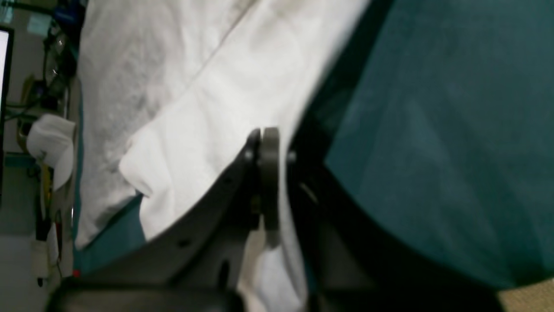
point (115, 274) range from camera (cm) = 5
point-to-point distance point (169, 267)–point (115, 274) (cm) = 1
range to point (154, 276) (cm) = 5
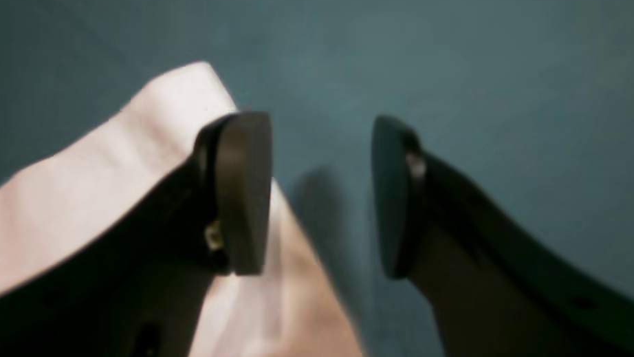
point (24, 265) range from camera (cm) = 17
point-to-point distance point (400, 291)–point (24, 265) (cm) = 16
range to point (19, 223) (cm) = 17
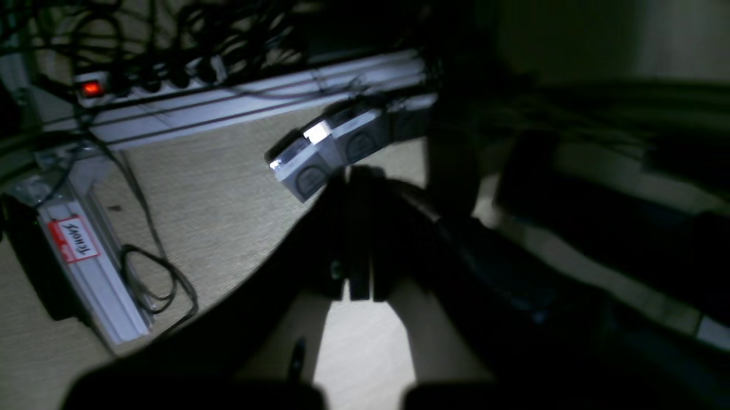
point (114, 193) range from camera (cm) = 56
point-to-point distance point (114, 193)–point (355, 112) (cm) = 47
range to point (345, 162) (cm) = 67
